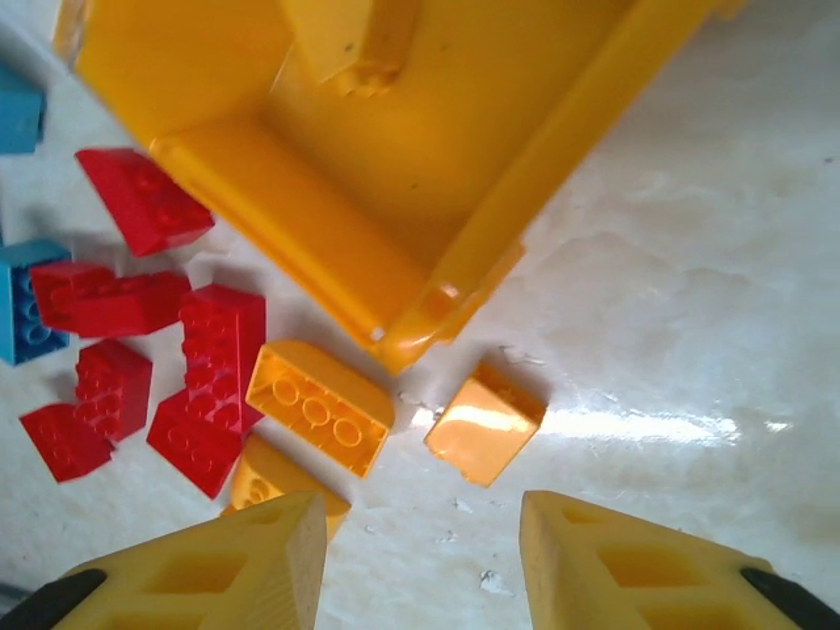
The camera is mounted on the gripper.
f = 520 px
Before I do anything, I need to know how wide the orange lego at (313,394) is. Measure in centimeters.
approx. 3.6 cm
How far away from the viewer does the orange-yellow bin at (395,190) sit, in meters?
approx. 0.189 m
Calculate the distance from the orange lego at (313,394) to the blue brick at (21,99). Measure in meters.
approx. 0.191 m
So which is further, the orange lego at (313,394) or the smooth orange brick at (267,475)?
the smooth orange brick
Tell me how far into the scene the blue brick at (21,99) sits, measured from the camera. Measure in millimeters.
approx. 233 mm
